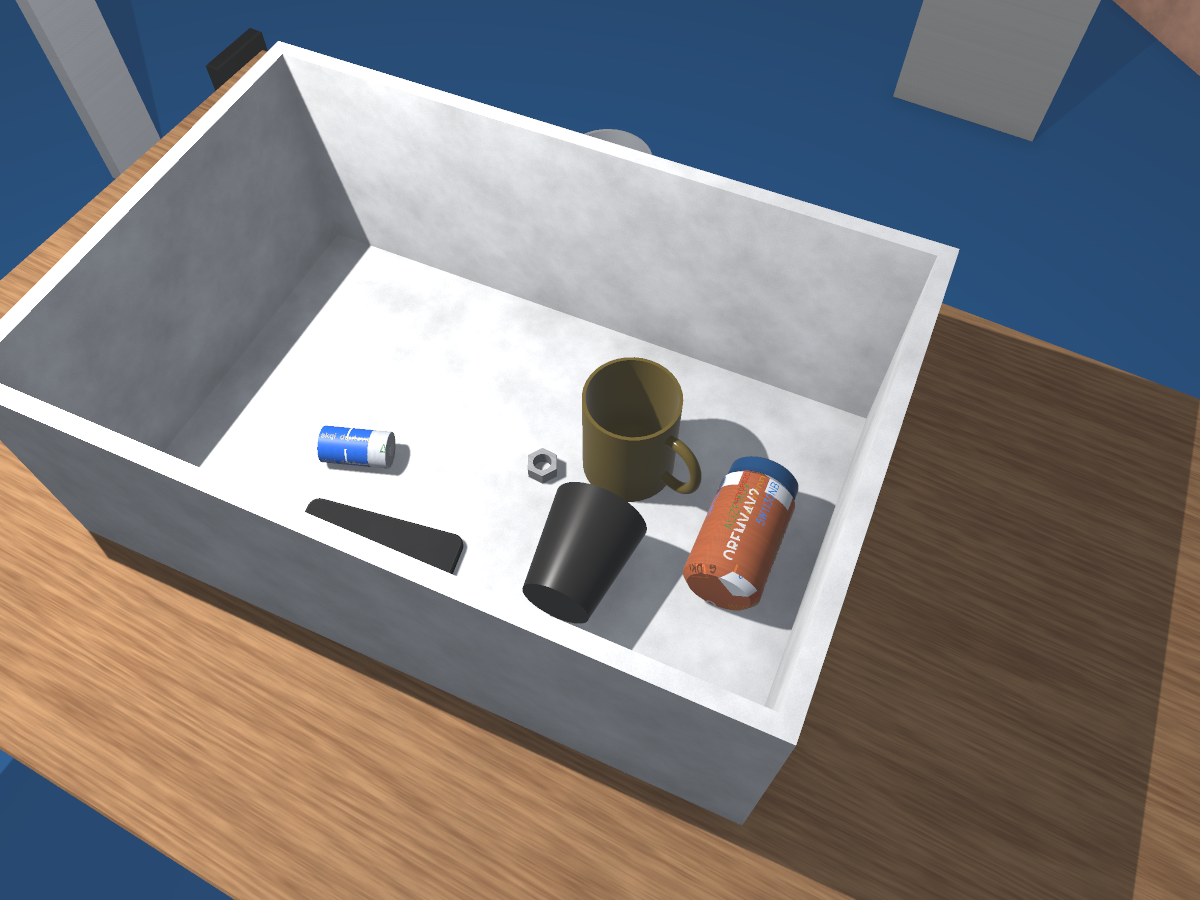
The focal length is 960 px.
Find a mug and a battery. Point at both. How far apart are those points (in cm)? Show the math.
Mug: at (634, 412), depth ~ 87.1 cm
Battery: at (356, 447), depth ~ 84.0 cm
Difference across the image ~ 24.6 cm
Depth difference = 87.1 - 84.0 = 3.1 cm
Straight-line distance = sqrt(difference across the image**2 + depth difference**2) = sqrt(24.6**2 + 3.1**2) = 24.8 cm
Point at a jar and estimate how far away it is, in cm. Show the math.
Location: (742, 534)
Opposite edges: (713, 604), (769, 460)
Size in pixels = sqrt((769 - 713)**2 + (604 - 460)**2) = 155 px
Real size ~ 12.7 cm
Distance from the camera = focal length * real size / size in pixels = 960 * 12.7 / 155 = 78.7 cm
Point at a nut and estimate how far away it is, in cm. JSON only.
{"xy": [542, 457], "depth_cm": 86.3}
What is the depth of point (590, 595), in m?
0.740
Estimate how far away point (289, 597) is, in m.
0.728
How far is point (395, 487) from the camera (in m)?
0.855
